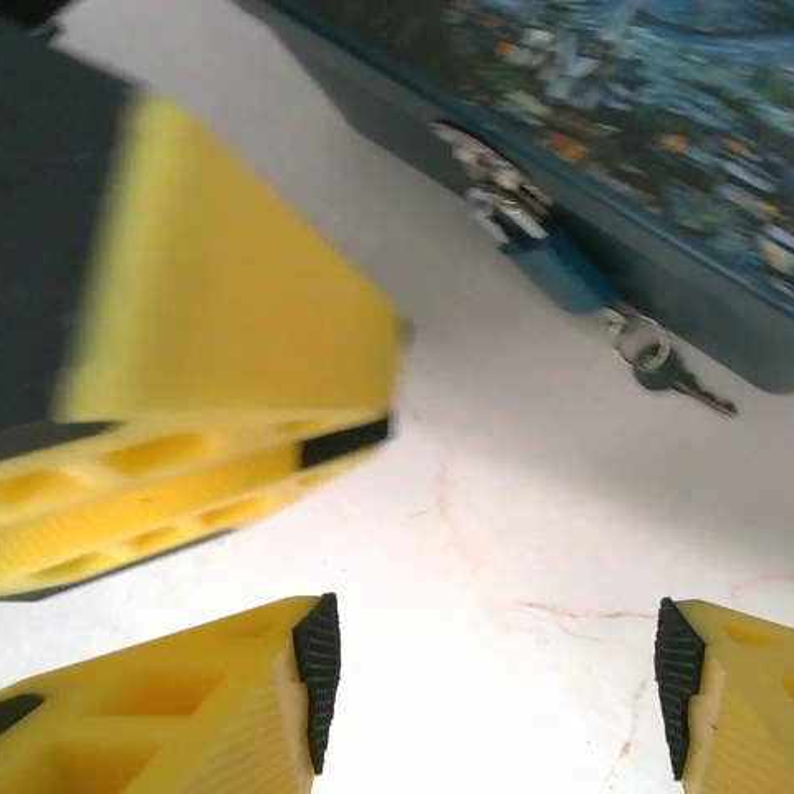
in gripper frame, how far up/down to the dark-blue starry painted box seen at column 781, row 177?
The gripper should go 5.8 centimetres up.
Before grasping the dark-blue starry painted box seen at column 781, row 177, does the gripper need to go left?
no
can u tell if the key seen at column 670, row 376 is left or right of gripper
Easy: right.
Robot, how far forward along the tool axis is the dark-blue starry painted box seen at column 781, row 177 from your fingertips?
Around 3.2 centimetres to go.
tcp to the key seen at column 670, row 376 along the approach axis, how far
9.2 centimetres.
